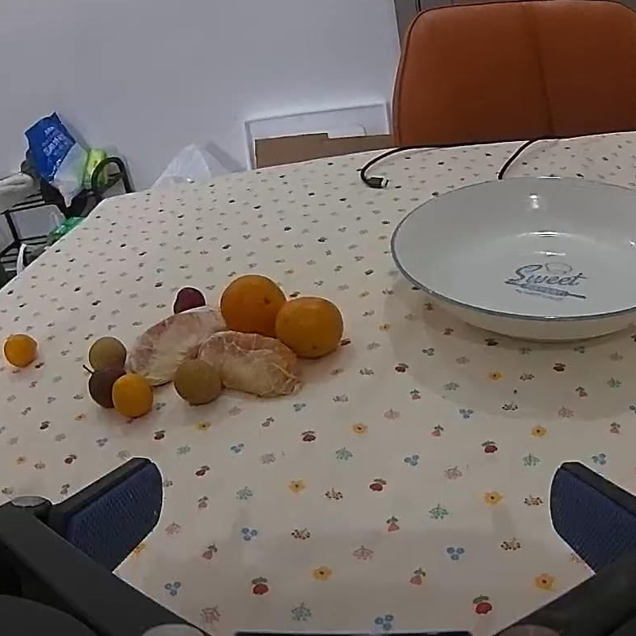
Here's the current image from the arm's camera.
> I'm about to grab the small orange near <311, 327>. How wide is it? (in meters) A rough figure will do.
It measures about 0.04 meters.
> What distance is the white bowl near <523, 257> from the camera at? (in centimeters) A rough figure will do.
Maybe 43 centimeters.
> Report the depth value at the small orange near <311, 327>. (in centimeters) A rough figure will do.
It's about 35 centimeters away.
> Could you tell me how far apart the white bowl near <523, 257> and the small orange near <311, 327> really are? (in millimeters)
My estimate is 173 millimeters.
